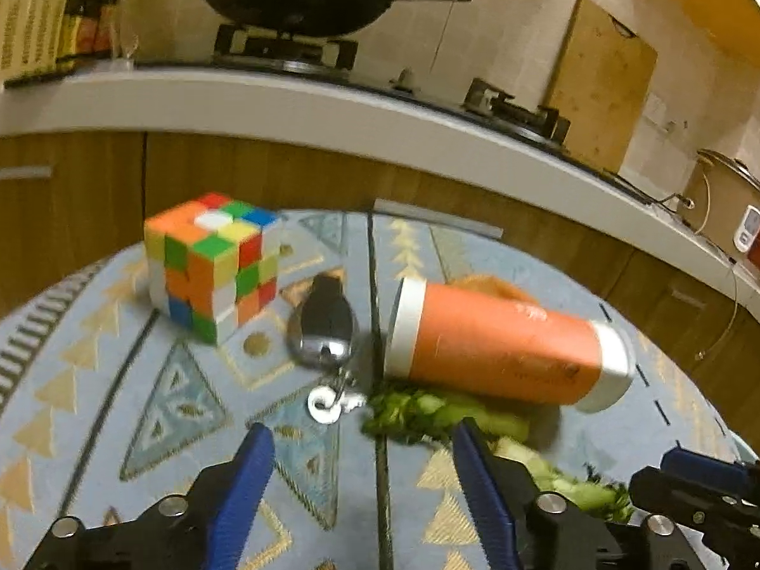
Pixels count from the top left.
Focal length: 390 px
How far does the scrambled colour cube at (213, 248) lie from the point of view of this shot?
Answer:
16.8 centimeters.
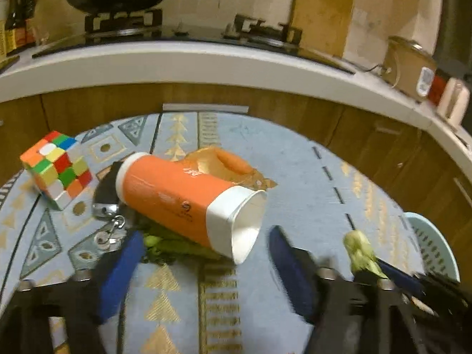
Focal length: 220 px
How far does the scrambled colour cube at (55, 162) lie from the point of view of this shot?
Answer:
17.1 centimeters.
